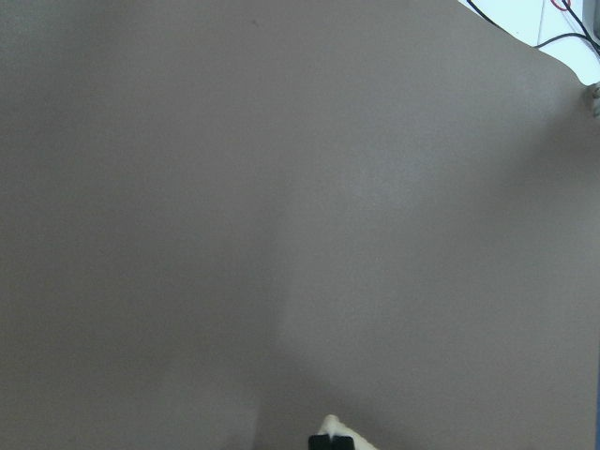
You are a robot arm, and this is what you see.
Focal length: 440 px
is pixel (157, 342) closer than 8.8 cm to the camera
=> No.
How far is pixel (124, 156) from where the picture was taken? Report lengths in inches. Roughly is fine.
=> 8 in.
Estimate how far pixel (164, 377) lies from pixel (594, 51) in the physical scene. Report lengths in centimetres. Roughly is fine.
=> 65 cm.
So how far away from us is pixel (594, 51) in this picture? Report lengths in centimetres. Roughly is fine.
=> 56 cm.
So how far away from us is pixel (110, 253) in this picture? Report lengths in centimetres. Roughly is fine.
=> 18 cm.
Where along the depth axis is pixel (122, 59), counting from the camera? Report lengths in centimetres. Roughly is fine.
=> 21 cm.
